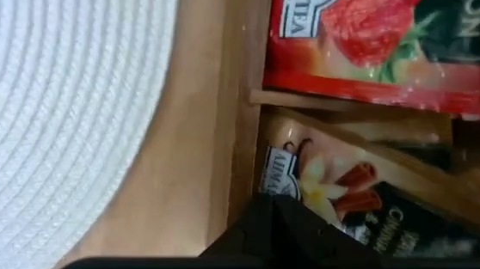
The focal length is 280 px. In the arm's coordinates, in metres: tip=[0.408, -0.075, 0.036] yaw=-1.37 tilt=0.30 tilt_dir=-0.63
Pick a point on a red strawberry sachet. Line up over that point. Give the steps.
Red strawberry sachet: pixel (409, 51)
Spot straight below the gripper: (250, 178)
Offset right in the image ≈ 0.024 m
Offset up in the image ≈ 0.050 m
Image right, in the arm's axes = (cos(yaw), sin(yaw)) = (cos(-1.37), sin(-1.37)) = (0.199, -0.980)
Image up, in the arm's axes = (-sin(yaw), cos(yaw)) = (0.980, 0.199)
Move = offset right × image right + offset up × image up = 0.024 × (0.199, -0.980) + 0.050 × (0.980, 0.199) = (0.054, -0.014) m
Target = tip + move = (0.408, -0.075) + (0.054, -0.014) = (0.462, -0.089) m
Length of the move = √(0.054² + (-0.014)²) = 0.056 m
Already lined up (within 0.02 m)? 0.056 ≥ 0.02, so no
